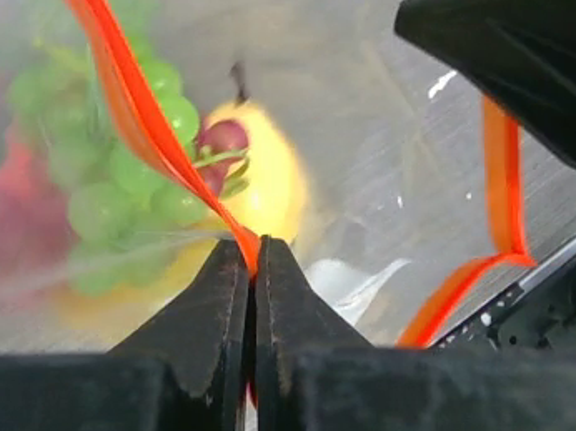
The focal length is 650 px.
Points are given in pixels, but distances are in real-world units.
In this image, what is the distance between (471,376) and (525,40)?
0.576ft

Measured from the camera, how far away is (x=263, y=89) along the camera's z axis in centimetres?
40.9

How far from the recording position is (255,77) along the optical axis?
40.4 cm

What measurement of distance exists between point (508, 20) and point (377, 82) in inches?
10.11

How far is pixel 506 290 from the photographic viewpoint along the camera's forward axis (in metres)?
0.481

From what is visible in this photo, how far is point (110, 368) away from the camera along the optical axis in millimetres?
35

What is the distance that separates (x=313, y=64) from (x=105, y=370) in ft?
1.306

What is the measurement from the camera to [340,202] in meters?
0.435

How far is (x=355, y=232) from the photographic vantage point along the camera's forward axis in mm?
439

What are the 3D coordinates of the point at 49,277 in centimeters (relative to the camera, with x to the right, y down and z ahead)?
(-13.3, 3.4, 35.9)

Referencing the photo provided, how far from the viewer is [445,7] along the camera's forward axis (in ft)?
0.663

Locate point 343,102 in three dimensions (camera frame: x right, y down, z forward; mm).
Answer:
(37, -76, 435)

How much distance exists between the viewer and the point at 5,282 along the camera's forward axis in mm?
352

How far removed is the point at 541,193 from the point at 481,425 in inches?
19.57

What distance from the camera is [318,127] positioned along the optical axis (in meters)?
0.428

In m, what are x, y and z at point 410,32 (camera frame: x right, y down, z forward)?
(0.041, -0.062, 0.218)
